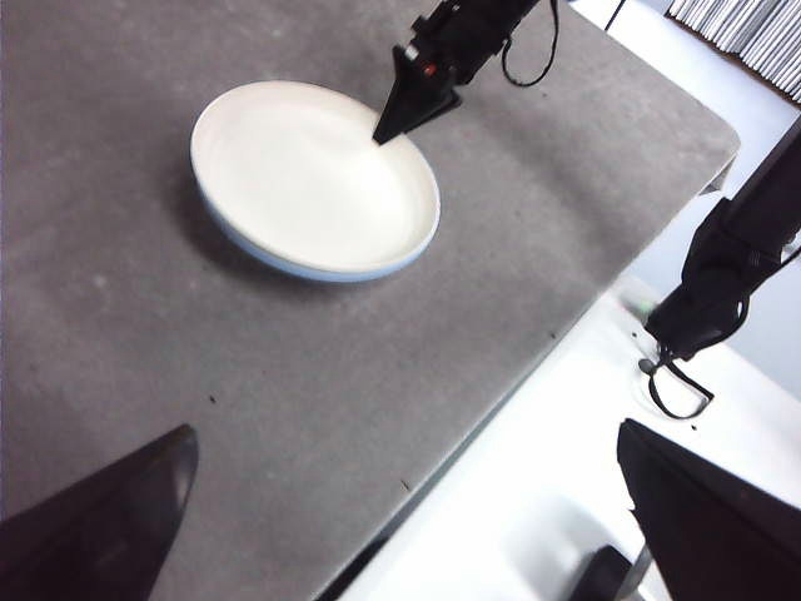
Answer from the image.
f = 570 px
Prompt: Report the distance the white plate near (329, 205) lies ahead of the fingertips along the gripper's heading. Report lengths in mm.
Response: About 432 mm.

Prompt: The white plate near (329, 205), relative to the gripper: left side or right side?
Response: My answer: left.

